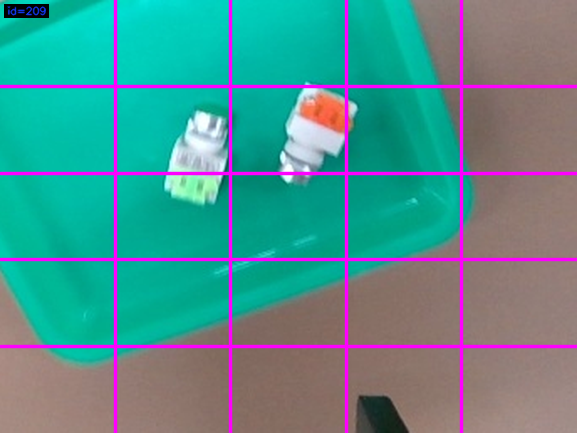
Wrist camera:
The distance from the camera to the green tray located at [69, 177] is 46.0cm.
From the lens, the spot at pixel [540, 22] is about 43.6cm away.
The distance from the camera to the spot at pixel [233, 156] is 45.9cm.
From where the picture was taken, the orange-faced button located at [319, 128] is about 42.2cm away.
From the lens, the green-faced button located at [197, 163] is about 43.1cm away.
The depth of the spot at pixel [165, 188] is 43.8cm.
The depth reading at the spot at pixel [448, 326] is 51.6cm.
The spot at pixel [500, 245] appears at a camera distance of 49.3cm.
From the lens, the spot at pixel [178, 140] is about 44.1cm away.
